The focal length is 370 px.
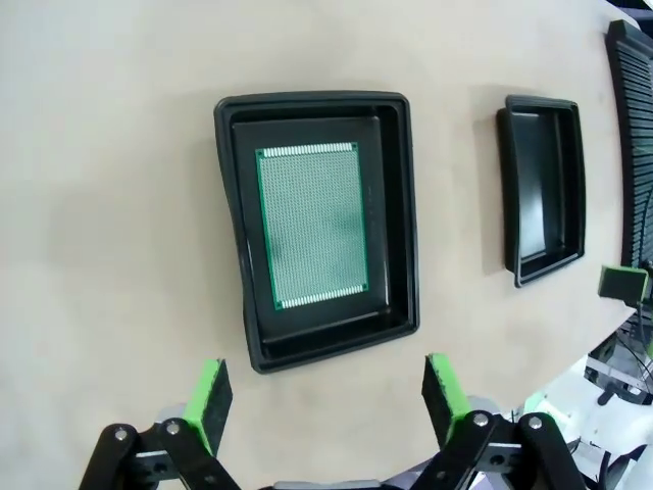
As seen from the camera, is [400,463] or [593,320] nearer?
[400,463]

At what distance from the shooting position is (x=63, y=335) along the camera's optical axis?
221 millimetres

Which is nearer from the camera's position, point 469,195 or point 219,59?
point 219,59

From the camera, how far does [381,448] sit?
35.0 cm

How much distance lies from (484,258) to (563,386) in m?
0.540

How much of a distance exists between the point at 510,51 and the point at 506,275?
24.5 centimetres

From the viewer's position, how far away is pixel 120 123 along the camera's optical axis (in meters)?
0.214

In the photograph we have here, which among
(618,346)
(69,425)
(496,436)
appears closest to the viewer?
(496,436)

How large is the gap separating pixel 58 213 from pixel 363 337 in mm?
246

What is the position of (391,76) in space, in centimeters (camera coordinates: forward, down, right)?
(27.9, -14.4, 5.3)

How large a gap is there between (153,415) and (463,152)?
356 mm

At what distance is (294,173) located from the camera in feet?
0.866

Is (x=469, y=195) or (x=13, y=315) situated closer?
(x=13, y=315)

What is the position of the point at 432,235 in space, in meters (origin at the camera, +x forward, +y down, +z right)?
(0.321, -0.013, 0.094)

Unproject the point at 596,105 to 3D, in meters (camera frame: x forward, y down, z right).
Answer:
(0.398, -0.207, 0.386)

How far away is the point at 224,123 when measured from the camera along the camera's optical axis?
215 millimetres

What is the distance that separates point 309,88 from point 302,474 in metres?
0.349

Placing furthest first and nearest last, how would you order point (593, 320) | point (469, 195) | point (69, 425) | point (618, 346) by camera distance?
point (618, 346) > point (593, 320) > point (469, 195) > point (69, 425)

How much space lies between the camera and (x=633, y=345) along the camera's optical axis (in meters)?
1.670

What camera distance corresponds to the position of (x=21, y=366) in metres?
0.209

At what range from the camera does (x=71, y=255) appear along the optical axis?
0.216 meters

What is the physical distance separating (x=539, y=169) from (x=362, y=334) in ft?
0.893

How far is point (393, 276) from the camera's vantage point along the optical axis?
0.300m
